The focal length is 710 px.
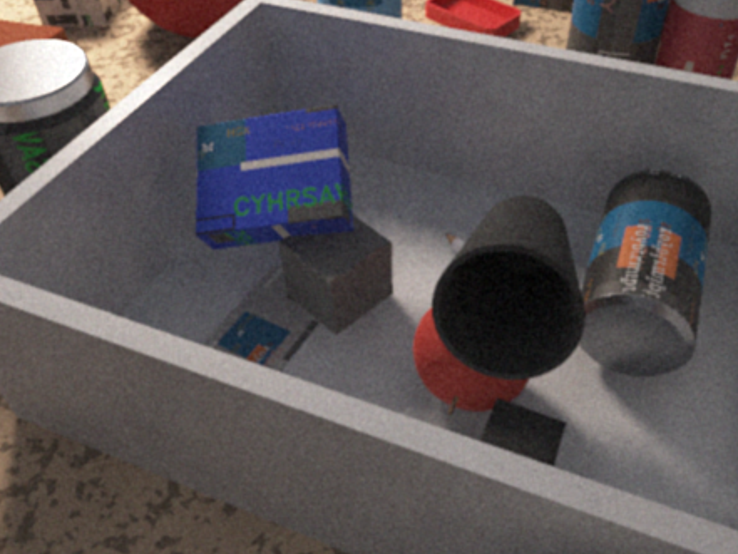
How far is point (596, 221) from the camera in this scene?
50.2cm

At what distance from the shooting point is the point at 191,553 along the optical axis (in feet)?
1.179

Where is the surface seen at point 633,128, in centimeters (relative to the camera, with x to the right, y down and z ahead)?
(17.2, -9.7, 44.9)

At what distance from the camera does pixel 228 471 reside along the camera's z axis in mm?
344

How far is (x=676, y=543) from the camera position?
9.08 inches

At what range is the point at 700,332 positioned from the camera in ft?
1.418

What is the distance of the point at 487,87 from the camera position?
473 millimetres

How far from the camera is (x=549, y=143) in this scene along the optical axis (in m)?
0.483

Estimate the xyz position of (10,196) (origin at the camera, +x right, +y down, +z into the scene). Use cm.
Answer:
(-17.9, -4.1, 36.1)

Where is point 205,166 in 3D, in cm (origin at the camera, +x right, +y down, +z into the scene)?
(-9.9, -6.8, 43.2)

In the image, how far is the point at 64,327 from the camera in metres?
0.305

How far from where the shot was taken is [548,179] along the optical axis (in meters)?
0.506

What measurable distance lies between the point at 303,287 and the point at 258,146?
0.294 ft
